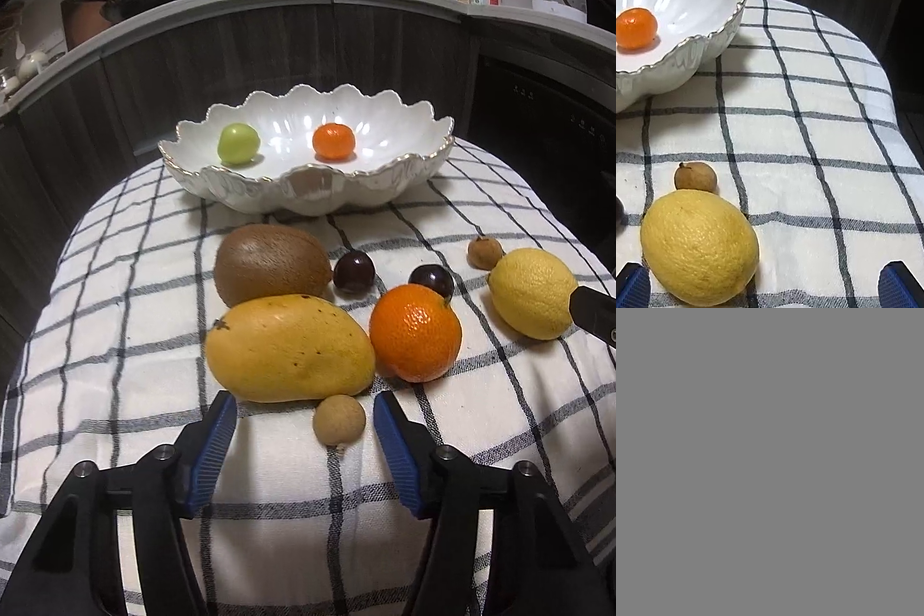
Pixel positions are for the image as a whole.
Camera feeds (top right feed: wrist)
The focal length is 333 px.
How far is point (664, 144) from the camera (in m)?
0.237
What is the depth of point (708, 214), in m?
0.147
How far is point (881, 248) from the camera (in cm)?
19.9
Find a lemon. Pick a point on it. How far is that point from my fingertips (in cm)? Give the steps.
Where the fingertips would meet: pixel (766, 265), depth ≈ 12.9 cm
Lemon: pixel (700, 248), depth ≈ 13.6 cm
Forward = object depth − fingertip depth = 13.6 − 12.9 = 0.7 cm
Right of the fingertips ≈ -2.8 cm
Down from the fingertips ≈ -0.5 cm
Distance = √(forward² + right² + down²) = √(0.7² + (-2.8)² + (-0.5)²) = 2.9 cm
